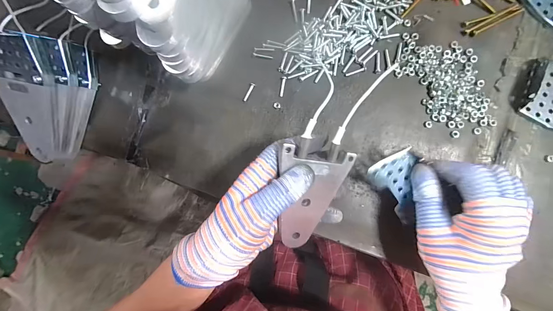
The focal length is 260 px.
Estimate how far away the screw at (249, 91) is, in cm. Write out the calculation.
Endpoints: (253, 83), (243, 101)
True span ≈ 2.4 cm
Span in the image = sqrt((253 - 243)^2 + (101 - 83)^2) = 21 px
Distance from the camera = focal length * true span / span in the image = 260 * 2.4 / 21 = 29.7 cm
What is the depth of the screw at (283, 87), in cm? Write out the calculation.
Endpoints: (284, 76), (281, 97)
True span ≈ 2.4 cm
Span in the image = sqrt((284 - 281)^2 + (97 - 76)^2) = 21 px
Distance from the camera = focal length * true span / span in the image = 260 * 2.4 / 21 = 29.7 cm
